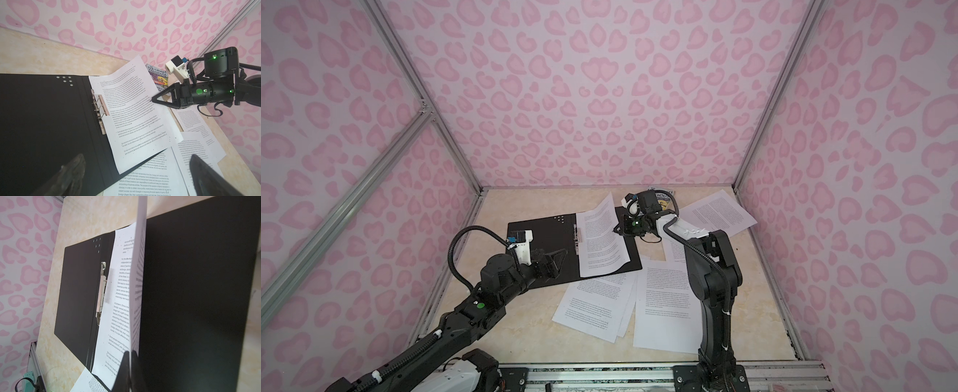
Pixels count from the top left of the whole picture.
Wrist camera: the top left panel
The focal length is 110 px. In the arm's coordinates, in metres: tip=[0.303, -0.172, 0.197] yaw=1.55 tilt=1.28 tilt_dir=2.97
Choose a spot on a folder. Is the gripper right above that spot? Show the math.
Folder: at (34, 119)
Where the gripper would land: (90, 191)
Gap right in the image ≈ -0.147 m
Gap up in the image ≈ 0.109 m
Image right, in the arm's axes = (cos(yaw), sin(yaw)) = (cos(1.55), sin(1.55)) = (0.021, 1.000)
Image up, in the arm's axes = (-sin(yaw), cos(yaw)) = (-1.000, 0.021)
Move = gap right × image right + gap up × image up = -0.147 × (0.021, 1.000) + 0.109 × (-1.000, 0.021) = (-0.112, -0.145) m
Target = tip + move = (0.303, -0.172) + (-0.112, -0.145) = (0.191, -0.317) m
Length of the move = √((-0.112)² + (-0.145)²) = 0.183 m
Lined up (within 0.02 m)? 0.183 ≥ 0.02, so no
